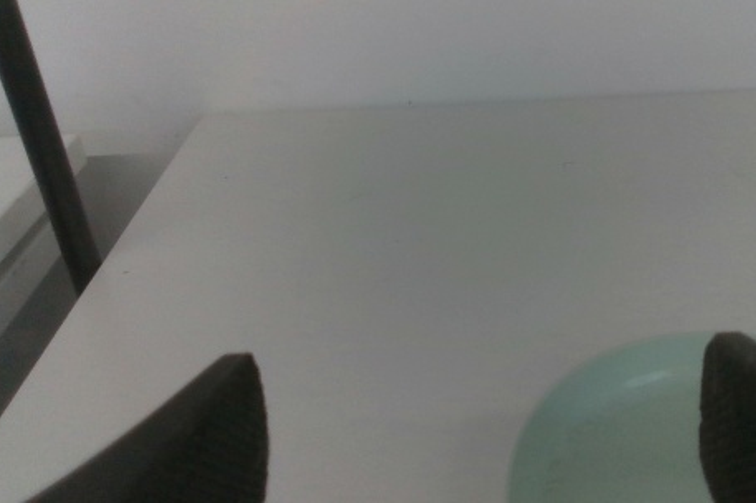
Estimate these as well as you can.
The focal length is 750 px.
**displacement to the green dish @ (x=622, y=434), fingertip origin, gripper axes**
I'd say 62 mm right, 128 mm down and 157 mm forward.

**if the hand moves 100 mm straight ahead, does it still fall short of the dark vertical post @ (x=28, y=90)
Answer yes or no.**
Yes

